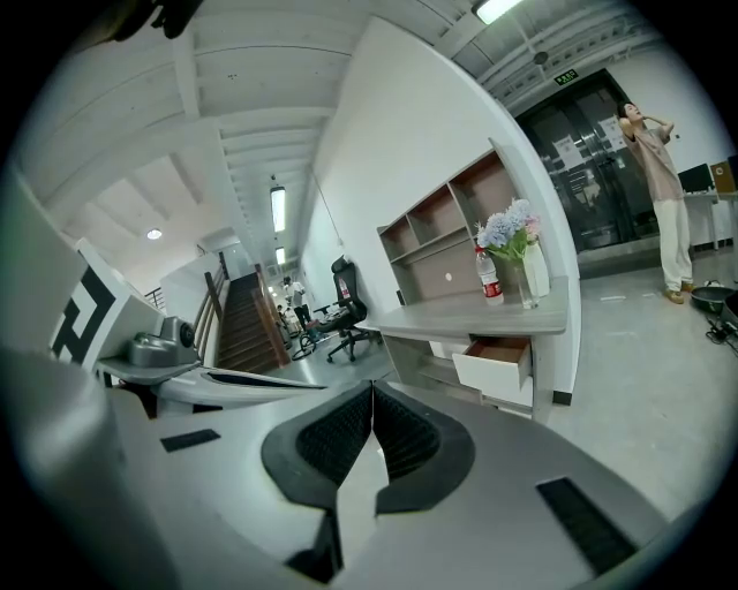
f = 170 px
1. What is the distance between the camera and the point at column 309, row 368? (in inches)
The point at column 309, row 368 is at a depth of 78.8in.
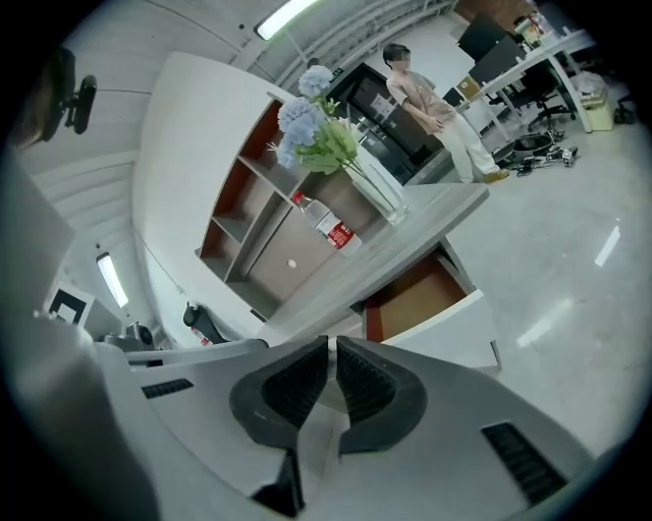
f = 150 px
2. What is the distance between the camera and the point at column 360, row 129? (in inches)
The point at column 360, row 129 is at a depth of 95.0in.
